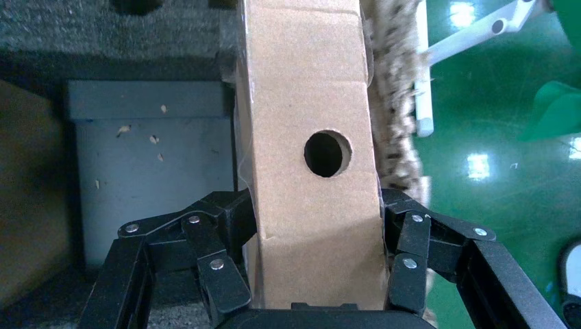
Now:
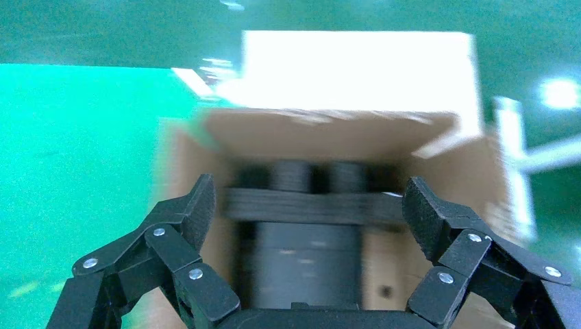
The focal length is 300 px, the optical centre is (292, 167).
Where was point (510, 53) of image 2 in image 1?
out of view
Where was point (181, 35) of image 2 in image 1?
out of view
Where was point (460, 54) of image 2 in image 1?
out of view
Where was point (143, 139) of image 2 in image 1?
out of view
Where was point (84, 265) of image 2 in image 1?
on the gripper
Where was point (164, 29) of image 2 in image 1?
out of view
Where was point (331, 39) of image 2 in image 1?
out of view
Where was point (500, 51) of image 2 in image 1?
out of view
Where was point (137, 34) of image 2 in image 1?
out of view
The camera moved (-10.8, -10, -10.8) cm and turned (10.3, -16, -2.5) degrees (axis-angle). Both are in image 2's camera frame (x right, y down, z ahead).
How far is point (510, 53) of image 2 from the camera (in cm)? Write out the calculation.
Match in image 1: out of view, so can't triangulate
Estimated depth ≈ 49.8 cm
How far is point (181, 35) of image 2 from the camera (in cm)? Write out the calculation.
Match in image 1: out of view, so can't triangulate
Estimated depth ≈ 51.0 cm
